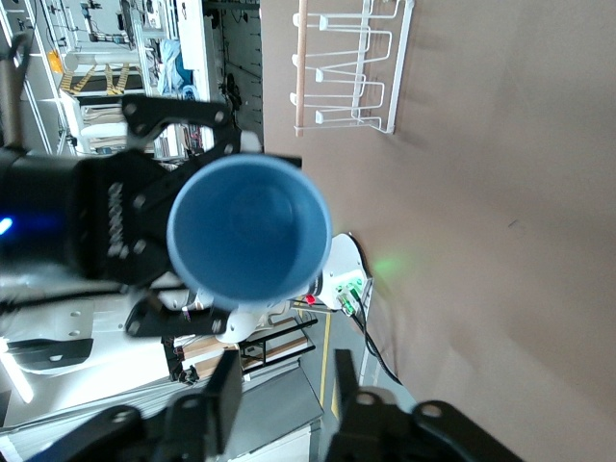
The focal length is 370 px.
Along the viewing direction, how far away is the point at (295, 252)? (Unit: inches)
8.0
What depth would a depth sensor at the camera report for the point at (180, 290)? (Unit: inches)
9.0
I'd like to know the distance between the point at (516, 64) and the point at (295, 252). (Unit: inches)
18.8
Now determine: the point at (109, 413) or the point at (431, 325), which is farther from the camera?
point at (431, 325)
Estimate depth: the point at (401, 111). (Unit: inches)
28.9
